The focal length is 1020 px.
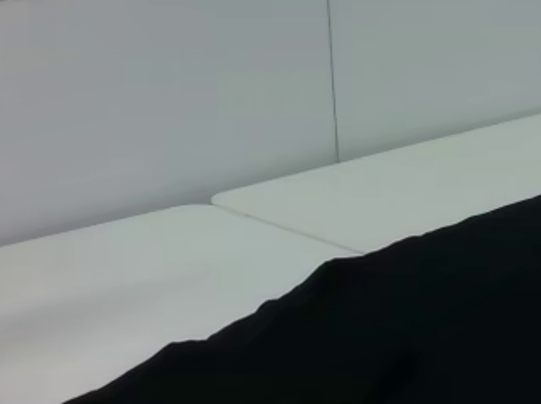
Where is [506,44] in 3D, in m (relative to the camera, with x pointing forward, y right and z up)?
(1.188, 0.280, 0.187)

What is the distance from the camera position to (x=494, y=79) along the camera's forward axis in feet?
3.90

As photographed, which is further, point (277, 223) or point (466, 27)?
point (466, 27)

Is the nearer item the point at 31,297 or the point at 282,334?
the point at 282,334

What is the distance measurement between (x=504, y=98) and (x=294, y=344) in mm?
684

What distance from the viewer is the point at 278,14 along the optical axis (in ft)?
3.31

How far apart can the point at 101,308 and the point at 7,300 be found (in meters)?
0.08

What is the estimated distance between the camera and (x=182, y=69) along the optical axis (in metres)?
0.96

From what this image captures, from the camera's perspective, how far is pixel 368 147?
1106mm

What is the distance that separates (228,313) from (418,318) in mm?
130

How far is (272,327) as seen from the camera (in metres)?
0.64

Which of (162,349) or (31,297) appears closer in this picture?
(162,349)

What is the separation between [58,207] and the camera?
92.3 cm

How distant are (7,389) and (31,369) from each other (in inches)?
1.03

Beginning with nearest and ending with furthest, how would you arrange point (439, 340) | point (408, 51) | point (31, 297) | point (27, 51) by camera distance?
point (439, 340) < point (31, 297) < point (27, 51) < point (408, 51)

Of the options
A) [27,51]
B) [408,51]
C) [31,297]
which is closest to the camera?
[31,297]

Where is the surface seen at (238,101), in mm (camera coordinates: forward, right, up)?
(1005, -32, 99)

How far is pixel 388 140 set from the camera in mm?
1121

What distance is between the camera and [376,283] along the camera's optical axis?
0.70 metres

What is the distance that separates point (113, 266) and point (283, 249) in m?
0.13

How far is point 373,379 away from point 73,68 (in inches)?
18.23

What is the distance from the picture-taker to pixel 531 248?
0.75m

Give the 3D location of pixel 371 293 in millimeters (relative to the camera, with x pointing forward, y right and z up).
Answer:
(684, 68, -61)
